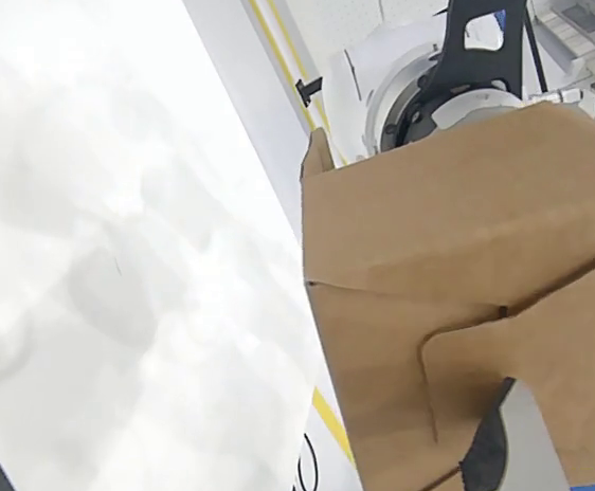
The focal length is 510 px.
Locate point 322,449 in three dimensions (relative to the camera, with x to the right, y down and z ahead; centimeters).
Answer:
(10.6, 79.2, 191.0)

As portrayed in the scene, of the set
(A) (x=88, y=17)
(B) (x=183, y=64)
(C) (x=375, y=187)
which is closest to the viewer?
(C) (x=375, y=187)

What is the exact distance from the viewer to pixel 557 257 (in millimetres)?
109

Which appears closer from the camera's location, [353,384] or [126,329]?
[353,384]

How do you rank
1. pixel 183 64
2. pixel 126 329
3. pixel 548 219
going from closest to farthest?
pixel 548 219, pixel 126 329, pixel 183 64

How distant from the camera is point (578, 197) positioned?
10.9 cm

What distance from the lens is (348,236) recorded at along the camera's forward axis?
0.124 meters

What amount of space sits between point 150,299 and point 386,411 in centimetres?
29.2

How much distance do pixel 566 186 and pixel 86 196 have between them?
316 mm

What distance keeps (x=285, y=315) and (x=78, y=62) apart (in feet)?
1.125

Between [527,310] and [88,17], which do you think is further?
[88,17]

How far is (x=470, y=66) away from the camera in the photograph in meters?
0.258

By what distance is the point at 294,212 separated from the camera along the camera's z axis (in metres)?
2.486

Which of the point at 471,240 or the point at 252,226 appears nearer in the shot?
the point at 471,240

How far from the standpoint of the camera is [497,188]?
0.401ft

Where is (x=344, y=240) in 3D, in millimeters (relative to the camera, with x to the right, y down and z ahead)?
(11, -1, 123)

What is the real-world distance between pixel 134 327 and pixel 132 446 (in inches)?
3.38

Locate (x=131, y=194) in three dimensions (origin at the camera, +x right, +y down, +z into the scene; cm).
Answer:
(-13.1, -4.1, 40.8)

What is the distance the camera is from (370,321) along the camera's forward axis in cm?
11.5

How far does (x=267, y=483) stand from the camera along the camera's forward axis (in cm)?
45.1

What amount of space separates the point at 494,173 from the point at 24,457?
0.248 m

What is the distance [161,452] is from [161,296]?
12.4cm

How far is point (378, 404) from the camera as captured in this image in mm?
124
